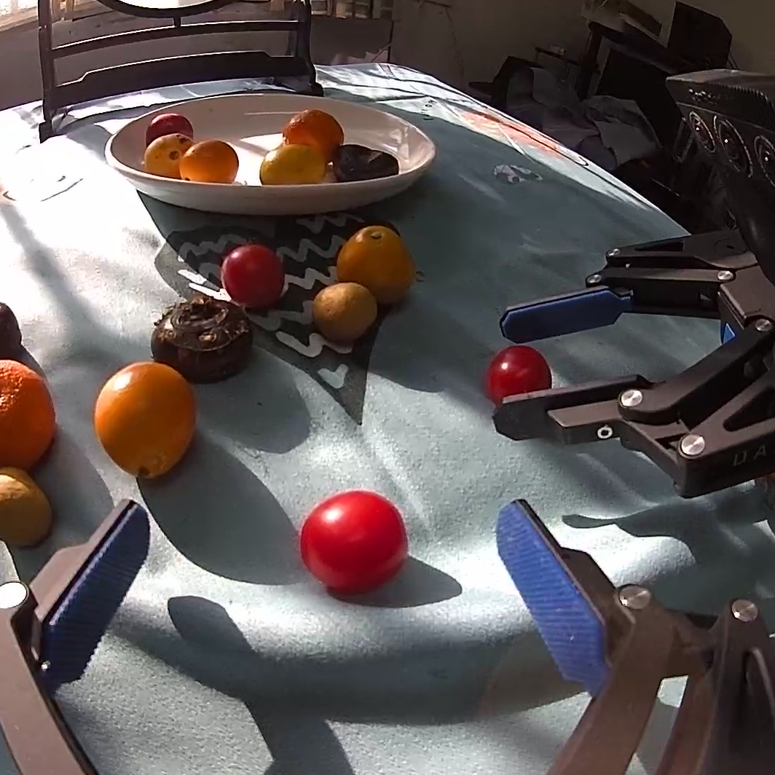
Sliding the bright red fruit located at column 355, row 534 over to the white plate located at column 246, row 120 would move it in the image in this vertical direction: up.
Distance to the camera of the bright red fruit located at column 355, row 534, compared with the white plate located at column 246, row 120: closer.
